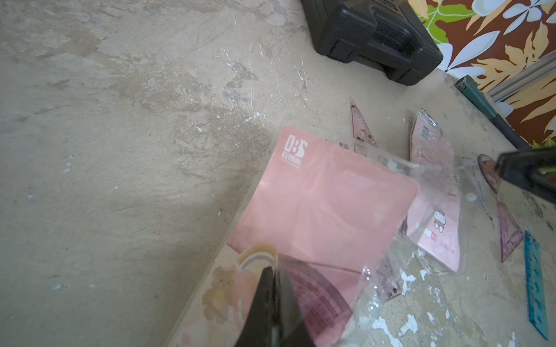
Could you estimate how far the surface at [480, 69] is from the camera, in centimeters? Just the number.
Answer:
56.4
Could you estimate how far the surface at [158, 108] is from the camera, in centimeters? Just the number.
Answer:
16.8
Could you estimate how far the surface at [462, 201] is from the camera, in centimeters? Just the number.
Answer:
29.3
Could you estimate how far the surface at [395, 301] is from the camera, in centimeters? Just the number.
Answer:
18.1
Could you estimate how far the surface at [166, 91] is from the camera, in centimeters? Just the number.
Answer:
17.7
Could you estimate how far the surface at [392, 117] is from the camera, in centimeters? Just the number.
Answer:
31.4
